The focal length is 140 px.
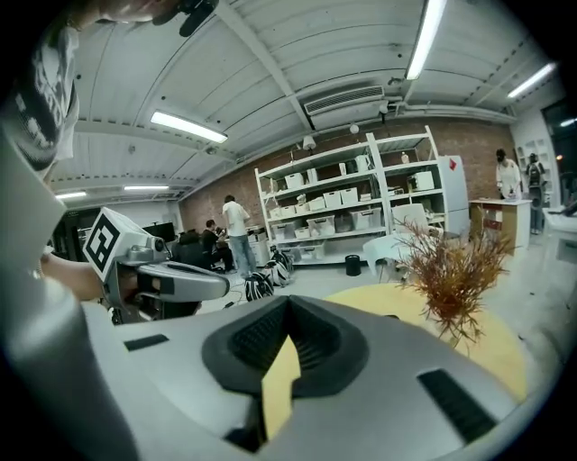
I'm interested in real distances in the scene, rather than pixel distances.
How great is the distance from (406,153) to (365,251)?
7.339 feet

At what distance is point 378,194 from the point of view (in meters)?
2.097

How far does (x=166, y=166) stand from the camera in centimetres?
246.8

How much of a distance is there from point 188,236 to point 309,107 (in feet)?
9.760

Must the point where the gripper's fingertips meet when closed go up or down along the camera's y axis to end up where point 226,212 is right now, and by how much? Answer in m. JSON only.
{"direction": "up", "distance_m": 0.292}

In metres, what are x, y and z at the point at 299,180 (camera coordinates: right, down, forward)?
(0.184, -0.730, 2.060)

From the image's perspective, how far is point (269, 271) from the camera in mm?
1873

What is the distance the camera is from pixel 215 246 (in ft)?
9.156

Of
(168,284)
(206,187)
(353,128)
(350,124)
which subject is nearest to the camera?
(168,284)

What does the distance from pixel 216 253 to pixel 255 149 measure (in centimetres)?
261.7

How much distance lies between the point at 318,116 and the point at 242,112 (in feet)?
4.036

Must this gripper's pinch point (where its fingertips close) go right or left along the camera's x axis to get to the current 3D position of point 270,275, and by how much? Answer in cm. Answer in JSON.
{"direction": "left", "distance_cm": 23.7}

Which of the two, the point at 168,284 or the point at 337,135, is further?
the point at 337,135

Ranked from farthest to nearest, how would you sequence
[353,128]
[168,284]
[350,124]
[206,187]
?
[206,187] > [350,124] > [353,128] > [168,284]

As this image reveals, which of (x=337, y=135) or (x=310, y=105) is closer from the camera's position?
(x=310, y=105)

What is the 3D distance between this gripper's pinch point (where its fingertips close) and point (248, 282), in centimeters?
157.3

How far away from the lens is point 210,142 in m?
2.296

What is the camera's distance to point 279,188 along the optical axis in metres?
2.467

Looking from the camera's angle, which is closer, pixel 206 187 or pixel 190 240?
pixel 190 240

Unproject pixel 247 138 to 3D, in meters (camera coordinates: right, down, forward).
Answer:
(-0.856, -1.883, 2.518)

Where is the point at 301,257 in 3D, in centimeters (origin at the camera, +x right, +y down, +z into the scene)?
(22.7, 51.8, 223.4)

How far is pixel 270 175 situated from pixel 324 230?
1345mm

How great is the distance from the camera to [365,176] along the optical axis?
1.931 metres

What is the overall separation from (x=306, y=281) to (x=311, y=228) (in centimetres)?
80.0

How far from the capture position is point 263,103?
1.662 m

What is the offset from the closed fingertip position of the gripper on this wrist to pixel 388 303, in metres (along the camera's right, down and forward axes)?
(0.308, 0.178, 0.216)

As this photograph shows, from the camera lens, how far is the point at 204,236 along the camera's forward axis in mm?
2566
